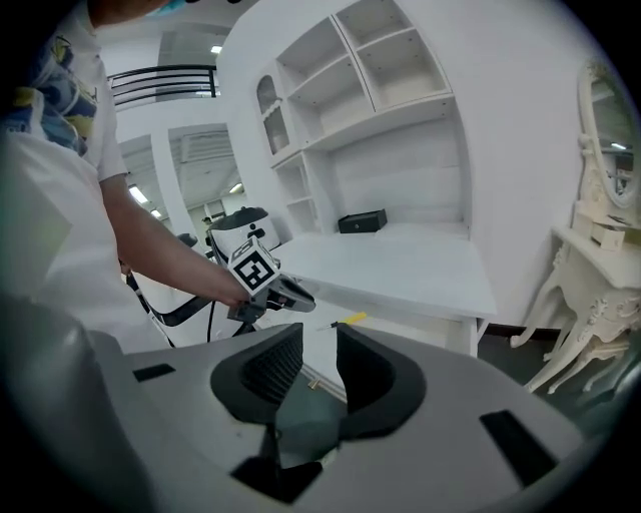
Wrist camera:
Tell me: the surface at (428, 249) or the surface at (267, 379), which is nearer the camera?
the surface at (267, 379)
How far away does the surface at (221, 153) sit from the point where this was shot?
around 99.0 inches
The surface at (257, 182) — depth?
around 58.5 inches
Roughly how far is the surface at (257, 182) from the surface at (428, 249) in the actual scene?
around 65.4 inches
